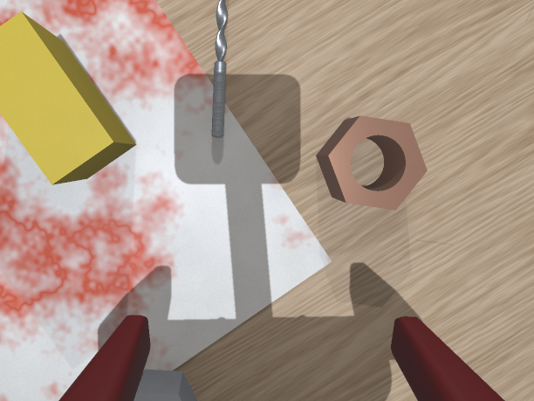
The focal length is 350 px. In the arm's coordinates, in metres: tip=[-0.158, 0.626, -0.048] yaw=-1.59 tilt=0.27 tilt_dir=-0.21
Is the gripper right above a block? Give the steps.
Block: at (47, 100)
Spot straight below the gripper: (255, 279)
Error right in the image ~ -0.082 m
Error up in the image ~ 0.083 m
Image right, in the arm's axes = (cos(yaw), sin(yaw)) = (cos(-1.59), sin(-1.59)) = (-0.019, -1.000)
Image up, in the arm's axes = (-sin(yaw), cos(yaw)) = (1.000, -0.019)
Move = error right * image right + error up * image up = -0.082 * (-0.019, -1.000) + 0.083 * (1.000, -0.019) = (0.085, 0.080) m
Target = tip + move = (-0.158, 0.626) + (0.085, 0.080) = (-0.073, 0.706) m
Length of the move = sqrt(0.085**2 + 0.080**2) = 0.117 m
Lined up (within 0.02 m)? 0.117 >= 0.02, so no
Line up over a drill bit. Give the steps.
Drill bit: at (220, 56)
Spot straight below the gripper: (255, 279)
Error right in the image ~ -0.016 m
Error up in the image ~ 0.109 m
Image right, in the arm's axes = (cos(yaw), sin(yaw)) = (cos(-1.59), sin(-1.59)) = (-0.019, -1.000)
Image up, in the arm's axes = (-sin(yaw), cos(yaw)) = (1.000, -0.019)
Move = error right * image right + error up * image up = -0.016 * (-0.019, -1.000) + 0.109 * (1.000, -0.019) = (0.109, 0.014) m
Target = tip + move = (-0.158, 0.626) + (0.109, 0.014) = (-0.049, 0.640) m
Length of the move = sqrt(0.109**2 + 0.014**2) = 0.110 m
Already lined up (within 0.02 m)? 0.110 >= 0.02, so no
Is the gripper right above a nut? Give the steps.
Nut: at (395, 167)
Spot straight below the gripper: (255, 279)
Error right in the image ~ 0.064 m
Error up in the image ~ 0.055 m
Image right, in the arm's axes = (cos(yaw), sin(yaw)) = (cos(-1.59), sin(-1.59)) = (-0.019, -1.000)
Image up, in the arm's axes = (-sin(yaw), cos(yaw)) = (1.000, -0.019)
Move = error right * image right + error up * image up = 0.064 * (-0.019, -1.000) + 0.055 * (1.000, -0.019) = (0.054, -0.065) m
Target = tip + move = (-0.158, 0.626) + (0.054, -0.065) = (-0.104, 0.561) m
Length of the move = sqrt(0.054**2 + (-0.065)**2) = 0.085 m
Lined up (within 0.02 m)? 0.085 >= 0.02, so no
